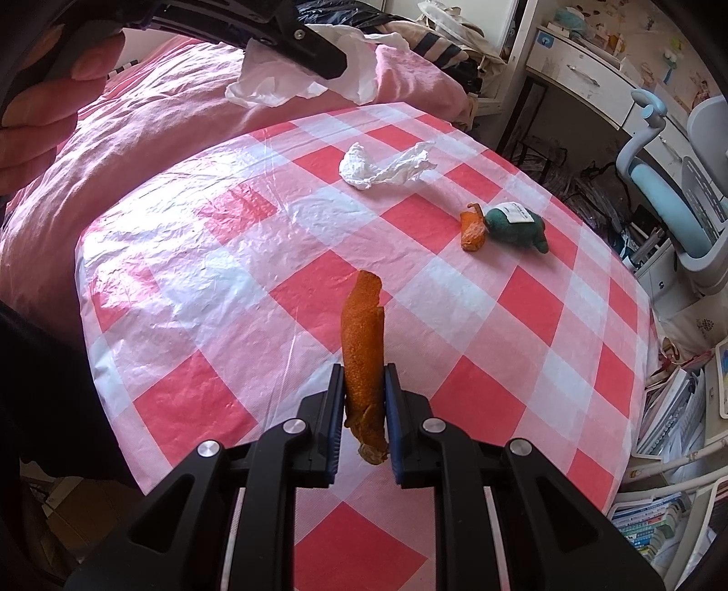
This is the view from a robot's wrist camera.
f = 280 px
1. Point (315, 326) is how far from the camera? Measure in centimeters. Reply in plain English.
Point (315, 326) sits 15.6 cm from the camera.
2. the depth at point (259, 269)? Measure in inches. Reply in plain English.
Point (259, 269) sits 6.7 in from the camera.
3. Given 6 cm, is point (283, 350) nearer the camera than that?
Nope
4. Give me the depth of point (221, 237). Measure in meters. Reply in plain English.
From where the picture was taken, point (221, 237) is about 0.179 m away.
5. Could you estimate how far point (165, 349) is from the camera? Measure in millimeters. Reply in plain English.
Measured from the camera, point (165, 349) is 131 mm away.
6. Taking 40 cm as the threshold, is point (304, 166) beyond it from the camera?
Nope
